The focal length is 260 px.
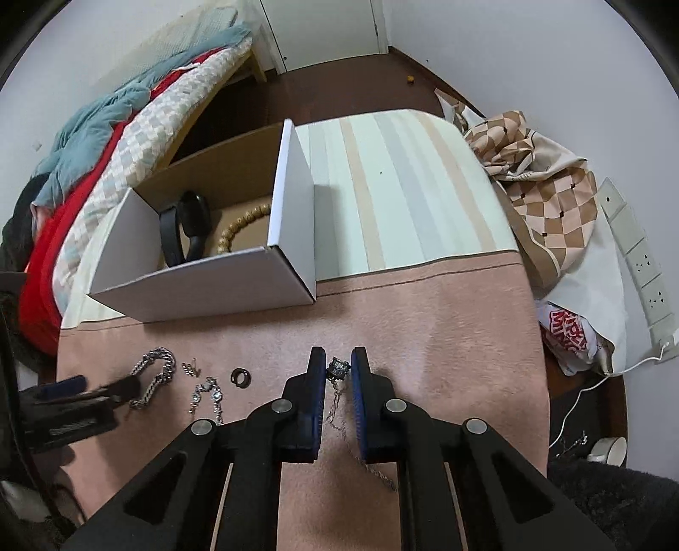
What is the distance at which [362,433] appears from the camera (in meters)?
0.070

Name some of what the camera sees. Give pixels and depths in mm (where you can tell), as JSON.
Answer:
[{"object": "white cardboard box", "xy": [203, 288], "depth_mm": 140}, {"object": "black band", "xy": [187, 229]}, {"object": "thin chain", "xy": [217, 396]}, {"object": "striped cloth", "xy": [403, 186], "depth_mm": 200}, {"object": "dark ring", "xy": [240, 376]}, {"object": "bead bracelet", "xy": [242, 224]}]

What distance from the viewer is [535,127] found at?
51.8 cm

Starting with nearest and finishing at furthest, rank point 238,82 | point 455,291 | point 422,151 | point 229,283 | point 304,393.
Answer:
point 304,393 < point 229,283 < point 455,291 < point 422,151 < point 238,82

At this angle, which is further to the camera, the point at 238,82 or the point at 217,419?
the point at 238,82

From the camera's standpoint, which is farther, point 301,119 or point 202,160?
point 301,119

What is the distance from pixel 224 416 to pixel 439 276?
172 mm

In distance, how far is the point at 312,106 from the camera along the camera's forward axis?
3.726ft

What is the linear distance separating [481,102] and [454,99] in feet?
1.080

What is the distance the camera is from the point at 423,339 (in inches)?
5.89

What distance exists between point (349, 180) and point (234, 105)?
181.7 centimetres

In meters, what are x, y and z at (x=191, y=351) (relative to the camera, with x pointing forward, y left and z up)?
(0.175, 0.113, -0.049)

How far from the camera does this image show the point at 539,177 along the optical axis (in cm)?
41.5

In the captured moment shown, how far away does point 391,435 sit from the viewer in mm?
68

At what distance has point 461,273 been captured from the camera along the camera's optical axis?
0.530 feet

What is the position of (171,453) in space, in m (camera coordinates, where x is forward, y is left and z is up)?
(0.049, 0.045, -0.044)

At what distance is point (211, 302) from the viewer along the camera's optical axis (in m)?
0.160

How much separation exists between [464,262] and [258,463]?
0.166m
